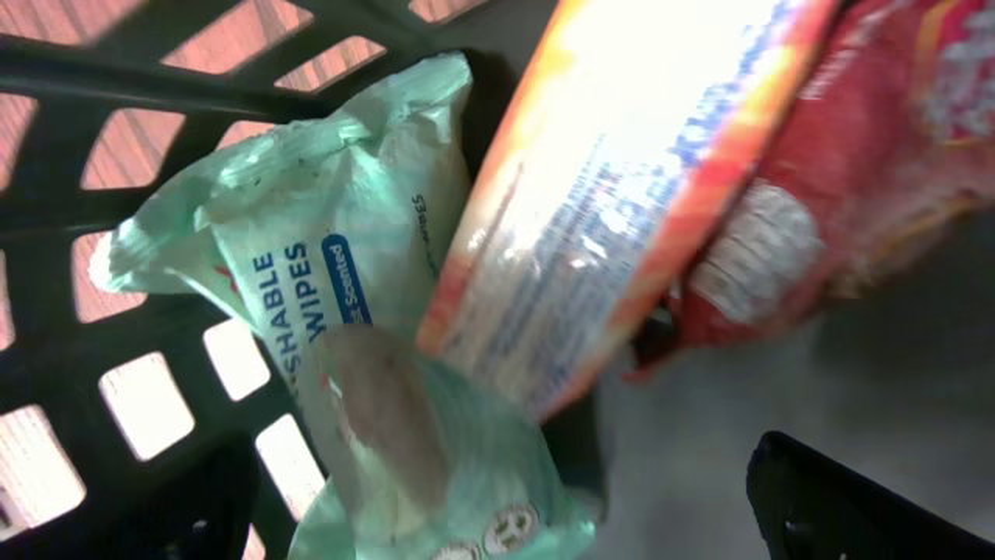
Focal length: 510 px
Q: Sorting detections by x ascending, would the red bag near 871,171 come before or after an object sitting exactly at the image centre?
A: after
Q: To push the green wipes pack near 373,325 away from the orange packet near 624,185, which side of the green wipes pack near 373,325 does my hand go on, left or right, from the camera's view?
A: right
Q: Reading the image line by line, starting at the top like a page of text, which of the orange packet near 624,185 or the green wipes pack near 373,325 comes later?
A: the green wipes pack
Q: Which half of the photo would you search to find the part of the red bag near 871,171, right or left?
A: right
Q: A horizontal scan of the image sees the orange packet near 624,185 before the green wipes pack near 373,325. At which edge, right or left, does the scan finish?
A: left
